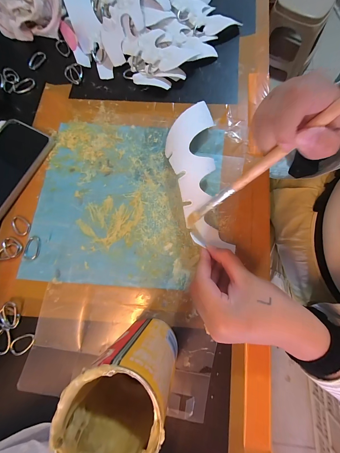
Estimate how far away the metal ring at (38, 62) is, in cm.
32.6
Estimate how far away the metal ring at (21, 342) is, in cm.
23.6
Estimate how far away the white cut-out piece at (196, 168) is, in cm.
26.3
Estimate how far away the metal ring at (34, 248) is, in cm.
26.4
